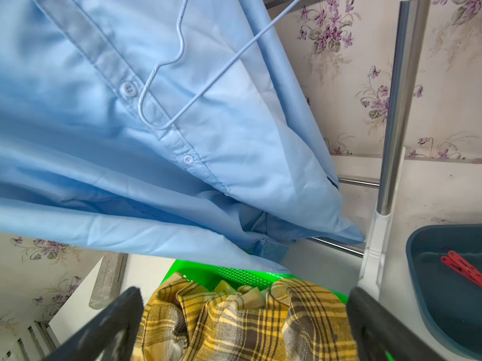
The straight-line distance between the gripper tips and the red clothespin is 412 millimeters.
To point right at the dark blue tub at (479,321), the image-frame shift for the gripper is down.
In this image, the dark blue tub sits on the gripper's right.
